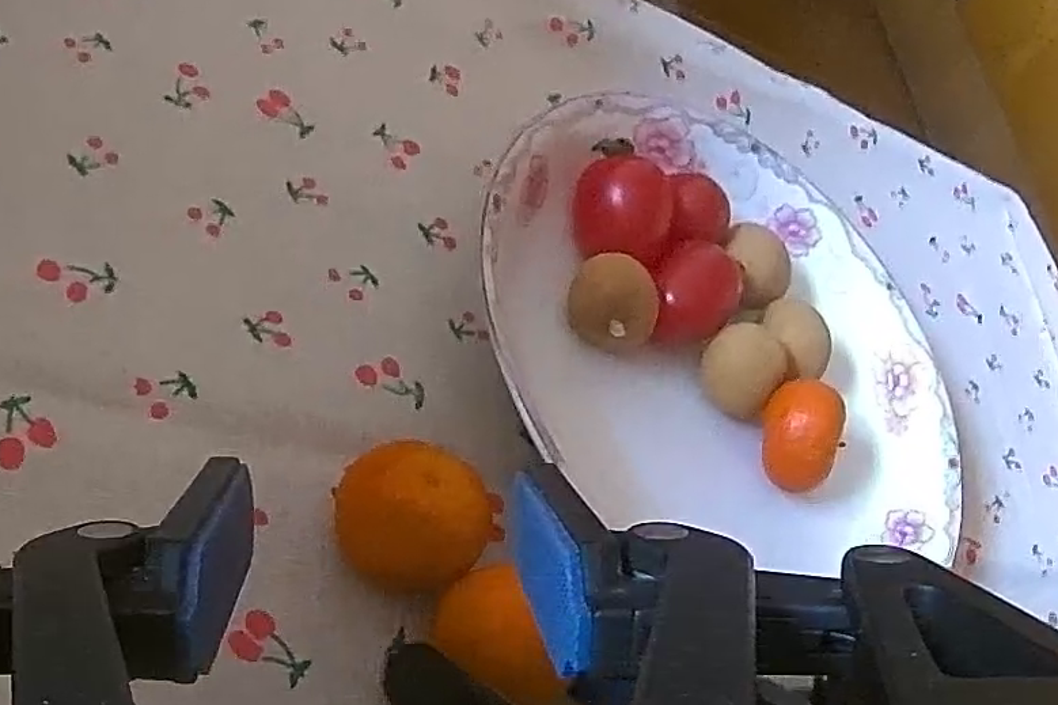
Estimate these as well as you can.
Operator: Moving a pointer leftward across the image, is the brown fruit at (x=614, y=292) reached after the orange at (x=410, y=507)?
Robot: no
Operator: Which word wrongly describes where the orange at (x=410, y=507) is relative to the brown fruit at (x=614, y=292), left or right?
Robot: right
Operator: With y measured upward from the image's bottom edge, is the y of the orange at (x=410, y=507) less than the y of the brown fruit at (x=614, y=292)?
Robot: yes
